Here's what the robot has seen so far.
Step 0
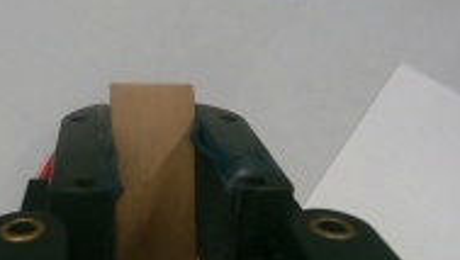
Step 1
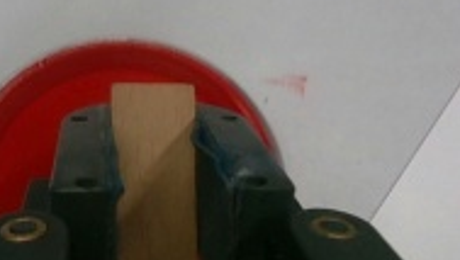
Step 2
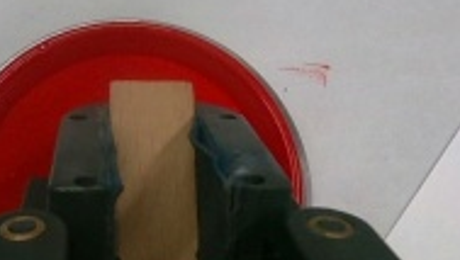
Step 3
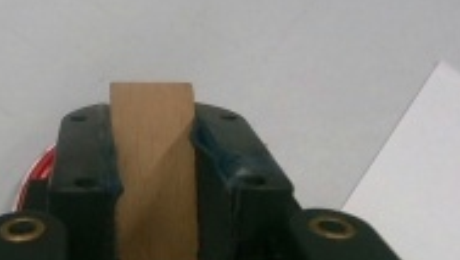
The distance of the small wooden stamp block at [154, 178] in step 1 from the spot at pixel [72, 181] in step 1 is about 2.0 cm.
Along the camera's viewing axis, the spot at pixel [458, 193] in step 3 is 20.9 cm out.
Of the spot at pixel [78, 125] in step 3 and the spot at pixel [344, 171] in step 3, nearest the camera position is the spot at pixel [78, 125] in step 3.
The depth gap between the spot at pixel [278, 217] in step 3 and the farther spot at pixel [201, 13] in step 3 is 14.6 cm.
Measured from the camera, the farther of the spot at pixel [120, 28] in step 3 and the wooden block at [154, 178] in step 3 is the spot at pixel [120, 28] in step 3.
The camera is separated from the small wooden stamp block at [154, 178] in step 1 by 9.5 cm.
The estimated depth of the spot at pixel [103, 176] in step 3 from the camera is 7.9 cm.
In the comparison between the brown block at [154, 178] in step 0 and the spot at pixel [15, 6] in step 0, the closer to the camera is the brown block at [154, 178] in step 0.
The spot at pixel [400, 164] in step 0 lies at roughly 23.9 cm from the camera.
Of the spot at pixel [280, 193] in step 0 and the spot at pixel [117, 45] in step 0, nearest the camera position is the spot at pixel [280, 193] in step 0.
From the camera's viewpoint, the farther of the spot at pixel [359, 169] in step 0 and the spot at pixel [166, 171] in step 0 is the spot at pixel [359, 169] in step 0.
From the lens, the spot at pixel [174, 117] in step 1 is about 9.6 cm away.
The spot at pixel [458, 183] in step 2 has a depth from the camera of 14.1 cm.
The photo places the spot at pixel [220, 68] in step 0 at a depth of 25.4 cm.
